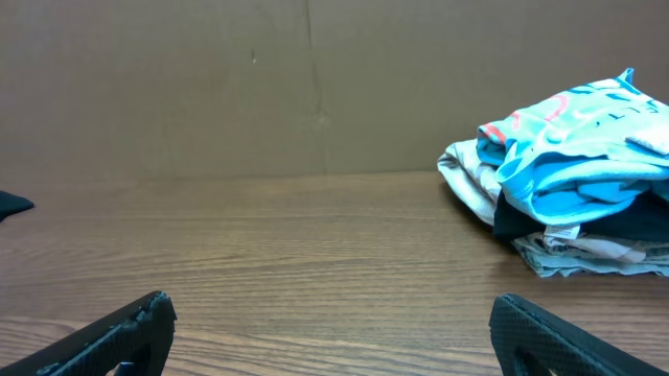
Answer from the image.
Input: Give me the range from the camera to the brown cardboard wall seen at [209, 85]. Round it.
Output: Around 59 centimeters
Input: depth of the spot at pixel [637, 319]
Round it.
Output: Around 30 centimeters
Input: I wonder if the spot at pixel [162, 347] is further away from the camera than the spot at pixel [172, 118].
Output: No
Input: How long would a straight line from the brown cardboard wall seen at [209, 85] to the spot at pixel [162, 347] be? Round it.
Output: Around 57 centimeters
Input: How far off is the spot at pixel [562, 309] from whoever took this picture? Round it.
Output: Around 31 centimeters
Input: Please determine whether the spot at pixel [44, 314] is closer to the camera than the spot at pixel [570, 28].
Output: Yes
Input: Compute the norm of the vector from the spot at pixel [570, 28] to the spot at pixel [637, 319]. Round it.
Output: Around 40 centimeters
